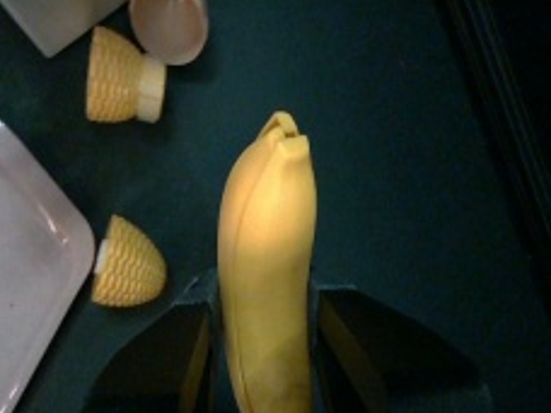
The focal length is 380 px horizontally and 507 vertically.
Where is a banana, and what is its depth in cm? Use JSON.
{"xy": [267, 353], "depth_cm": 11.7}
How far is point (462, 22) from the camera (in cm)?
28.2
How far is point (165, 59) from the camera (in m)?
0.231
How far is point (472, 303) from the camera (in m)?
0.285
